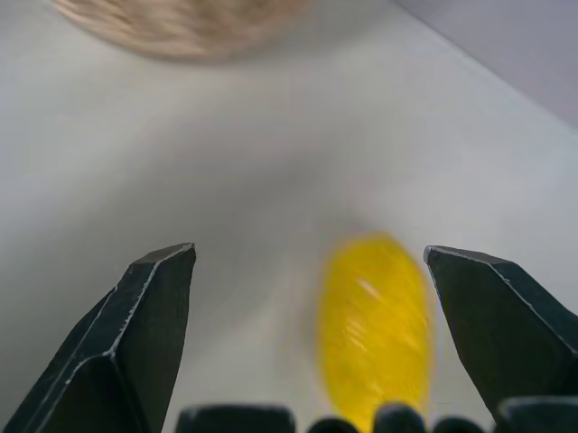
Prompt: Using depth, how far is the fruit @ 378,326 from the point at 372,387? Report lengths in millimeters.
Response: 20 mm.

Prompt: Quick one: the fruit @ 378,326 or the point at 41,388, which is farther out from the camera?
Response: The fruit @ 378,326.

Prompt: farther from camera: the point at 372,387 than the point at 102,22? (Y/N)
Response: N.

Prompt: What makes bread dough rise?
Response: Yeast

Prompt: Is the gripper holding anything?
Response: No, the gripper's fingers are open and don't appear to be holding anything.

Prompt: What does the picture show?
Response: A blurry view of a shiny yellow oval object on a pale surface, with dark gripper fingers in front and part of a tan woven basket at the top.

